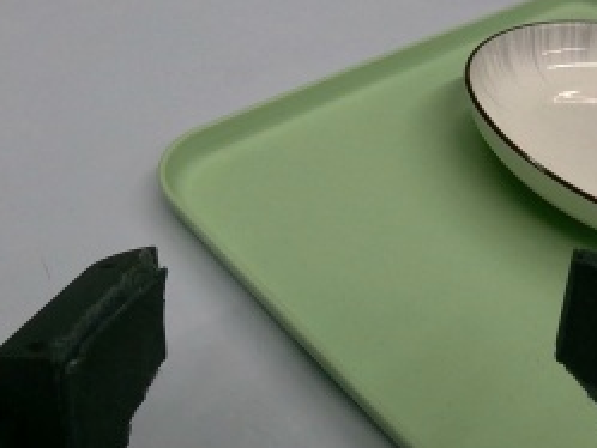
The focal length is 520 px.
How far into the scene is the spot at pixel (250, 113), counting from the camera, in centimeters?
25.8
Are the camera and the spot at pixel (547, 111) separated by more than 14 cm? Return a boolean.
True
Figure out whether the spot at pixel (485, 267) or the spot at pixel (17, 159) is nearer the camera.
spot at pixel (485, 267)
